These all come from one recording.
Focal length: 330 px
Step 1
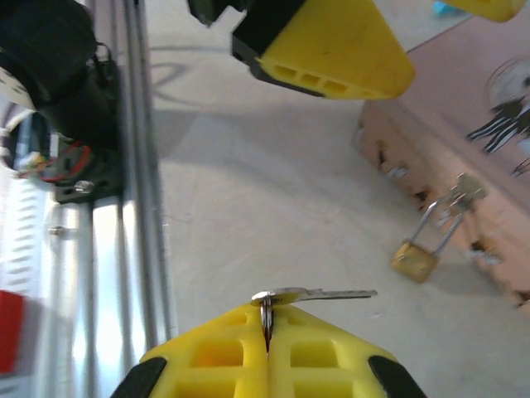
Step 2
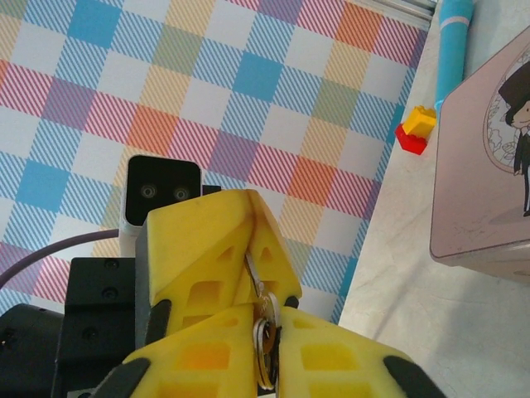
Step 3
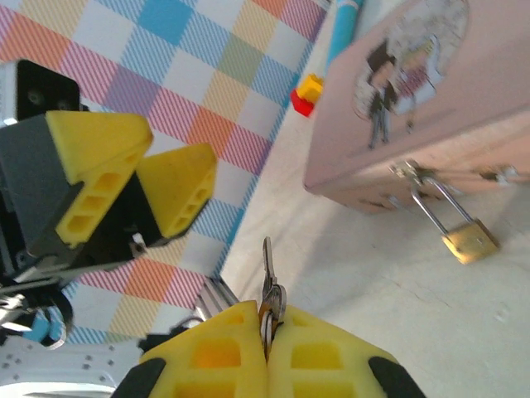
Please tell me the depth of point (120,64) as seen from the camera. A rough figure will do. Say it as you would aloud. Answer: Sixty-three centimetres
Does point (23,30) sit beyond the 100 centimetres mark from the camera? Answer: No
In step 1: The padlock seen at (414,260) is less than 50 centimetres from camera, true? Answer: Yes
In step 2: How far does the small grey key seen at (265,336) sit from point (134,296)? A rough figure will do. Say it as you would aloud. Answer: Eight centimetres
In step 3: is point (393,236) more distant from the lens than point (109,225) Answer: Yes
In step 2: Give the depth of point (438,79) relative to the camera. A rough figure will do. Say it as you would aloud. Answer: Forty-seven centimetres
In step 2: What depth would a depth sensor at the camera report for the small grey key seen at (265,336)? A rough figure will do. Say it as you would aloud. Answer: Eight centimetres
